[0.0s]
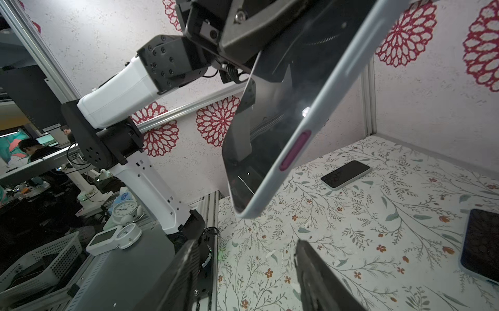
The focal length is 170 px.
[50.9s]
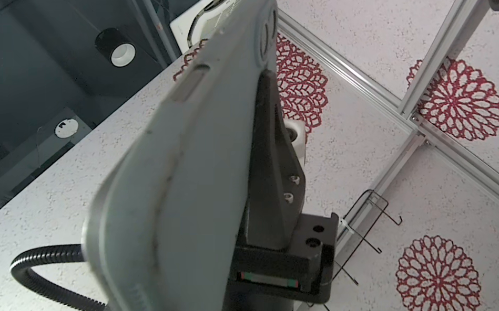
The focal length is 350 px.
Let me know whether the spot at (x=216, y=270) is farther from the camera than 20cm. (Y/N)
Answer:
N
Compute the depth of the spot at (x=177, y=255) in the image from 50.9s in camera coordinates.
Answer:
8.9cm
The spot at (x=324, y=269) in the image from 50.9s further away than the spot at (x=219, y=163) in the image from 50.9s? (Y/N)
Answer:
Y
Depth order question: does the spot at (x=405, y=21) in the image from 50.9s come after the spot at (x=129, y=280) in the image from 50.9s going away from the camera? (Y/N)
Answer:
Y
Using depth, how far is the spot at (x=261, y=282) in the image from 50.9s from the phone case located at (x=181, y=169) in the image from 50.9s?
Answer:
11.3cm
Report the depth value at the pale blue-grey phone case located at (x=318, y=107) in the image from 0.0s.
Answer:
6.6cm
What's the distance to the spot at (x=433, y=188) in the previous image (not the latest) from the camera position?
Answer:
44.4cm
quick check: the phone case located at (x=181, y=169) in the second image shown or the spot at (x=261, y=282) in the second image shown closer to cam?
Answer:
The phone case located at (x=181, y=169) in the second image shown
